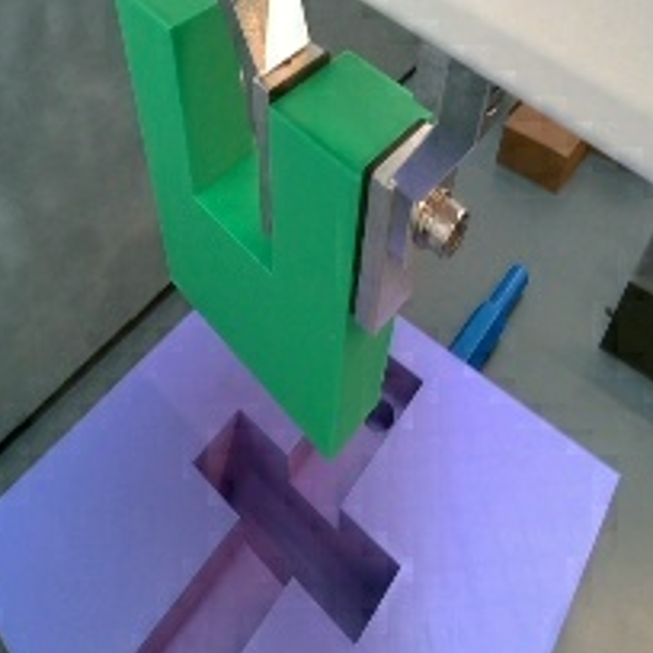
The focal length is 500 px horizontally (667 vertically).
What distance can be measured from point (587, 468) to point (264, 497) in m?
0.170

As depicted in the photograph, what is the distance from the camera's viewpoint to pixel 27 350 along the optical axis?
12.79 inches

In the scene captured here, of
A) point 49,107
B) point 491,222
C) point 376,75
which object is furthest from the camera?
point 491,222

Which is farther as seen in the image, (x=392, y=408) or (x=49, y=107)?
(x=49, y=107)

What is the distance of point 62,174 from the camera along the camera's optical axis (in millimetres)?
347

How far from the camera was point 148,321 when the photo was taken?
1.231ft

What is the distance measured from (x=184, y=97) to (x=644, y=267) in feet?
1.189

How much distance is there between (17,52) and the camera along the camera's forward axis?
0.337 m

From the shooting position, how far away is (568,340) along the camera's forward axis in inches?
14.43

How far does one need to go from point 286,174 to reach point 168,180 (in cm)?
7.4

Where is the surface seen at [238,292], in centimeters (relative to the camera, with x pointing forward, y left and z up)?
(18.5, 3.3, 0.9)

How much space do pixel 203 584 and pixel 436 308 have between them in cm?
23.2

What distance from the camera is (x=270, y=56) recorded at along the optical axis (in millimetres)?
130

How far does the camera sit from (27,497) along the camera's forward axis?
238mm

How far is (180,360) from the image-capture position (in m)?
0.285

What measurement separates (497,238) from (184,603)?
32.8cm

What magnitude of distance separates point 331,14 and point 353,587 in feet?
1.361

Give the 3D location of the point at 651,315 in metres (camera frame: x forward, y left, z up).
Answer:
(0.327, -0.206, 0.005)

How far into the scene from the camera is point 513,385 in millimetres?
345

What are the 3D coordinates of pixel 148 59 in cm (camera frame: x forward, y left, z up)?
(16.1, 5.7, 6.5)

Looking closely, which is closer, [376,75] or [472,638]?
[376,75]

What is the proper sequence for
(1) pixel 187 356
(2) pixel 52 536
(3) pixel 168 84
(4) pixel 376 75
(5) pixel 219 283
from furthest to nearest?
(1) pixel 187 356
(2) pixel 52 536
(5) pixel 219 283
(3) pixel 168 84
(4) pixel 376 75

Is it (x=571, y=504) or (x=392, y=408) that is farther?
(x=392, y=408)
